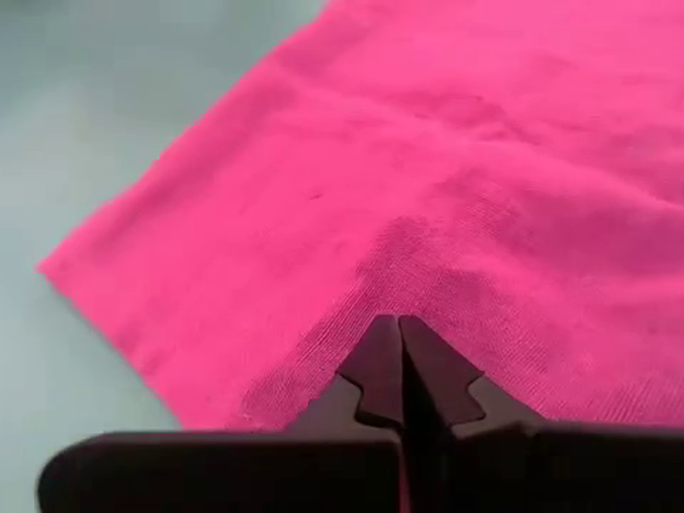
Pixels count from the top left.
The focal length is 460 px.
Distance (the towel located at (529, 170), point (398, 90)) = 71mm.
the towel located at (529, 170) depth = 156mm.
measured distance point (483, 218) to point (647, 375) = 64mm.
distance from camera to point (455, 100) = 186mm.
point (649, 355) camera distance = 121mm.
